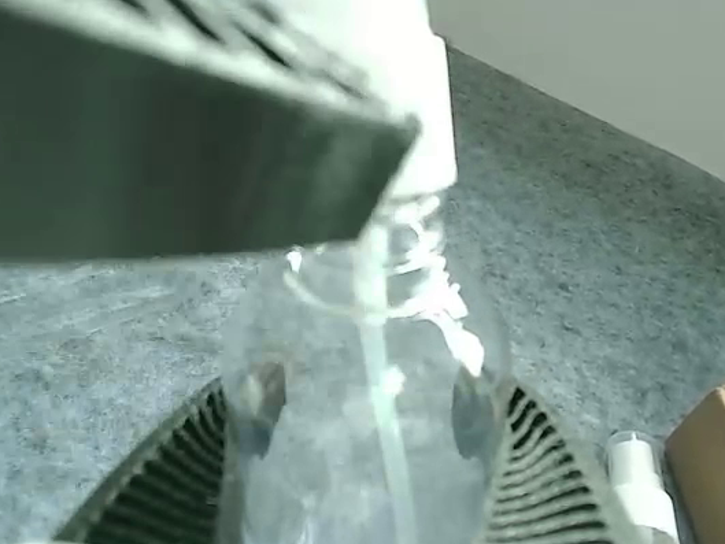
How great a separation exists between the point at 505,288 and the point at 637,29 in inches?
9.19

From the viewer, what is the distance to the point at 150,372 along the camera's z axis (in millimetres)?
235

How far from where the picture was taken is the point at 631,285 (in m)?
0.337

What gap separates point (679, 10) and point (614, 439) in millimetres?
295

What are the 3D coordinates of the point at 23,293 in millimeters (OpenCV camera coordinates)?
(-134, 9, 246)

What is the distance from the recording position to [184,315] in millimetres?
257

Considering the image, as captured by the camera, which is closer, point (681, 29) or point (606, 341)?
point (606, 341)

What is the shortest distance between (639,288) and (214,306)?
0.742 feet

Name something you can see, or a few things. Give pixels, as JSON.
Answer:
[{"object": "clear bottle", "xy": [365, 472]}]

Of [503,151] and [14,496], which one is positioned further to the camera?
[503,151]

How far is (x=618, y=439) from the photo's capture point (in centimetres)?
25.9

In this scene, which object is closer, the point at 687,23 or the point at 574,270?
the point at 574,270

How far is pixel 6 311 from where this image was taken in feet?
0.785

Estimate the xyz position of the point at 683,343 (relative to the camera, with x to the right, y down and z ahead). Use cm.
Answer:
(16.2, 3.6, 31.4)

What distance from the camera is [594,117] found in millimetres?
465

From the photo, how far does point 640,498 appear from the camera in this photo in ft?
0.728

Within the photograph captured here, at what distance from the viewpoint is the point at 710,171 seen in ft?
1.426

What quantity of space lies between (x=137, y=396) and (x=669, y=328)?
257 millimetres
